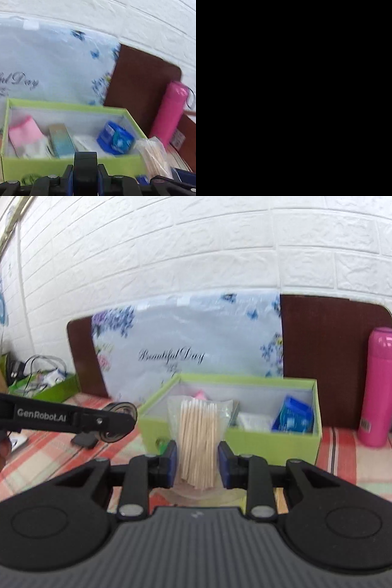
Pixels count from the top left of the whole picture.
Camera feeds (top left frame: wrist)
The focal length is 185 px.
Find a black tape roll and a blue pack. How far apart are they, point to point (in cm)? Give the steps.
Black tape roll: at (86, 174), depth ≈ 13.2 cm
Blue pack: at (114, 139), depth ≈ 39.3 cm
Difference across the image ≈ 6.2 cm
Depth difference = 39.3 − 13.2 = 26.1 cm
Straight-line distance = √(difference across the image² + depth difference²) = √(6.2² + 26.1²) = 26.8 cm
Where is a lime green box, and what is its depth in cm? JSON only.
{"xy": [44, 167], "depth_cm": 26.6}
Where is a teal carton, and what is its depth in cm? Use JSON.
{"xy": [61, 142], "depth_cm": 37.3}
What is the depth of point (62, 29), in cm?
32.7
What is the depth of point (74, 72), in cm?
37.8
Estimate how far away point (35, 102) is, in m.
0.376
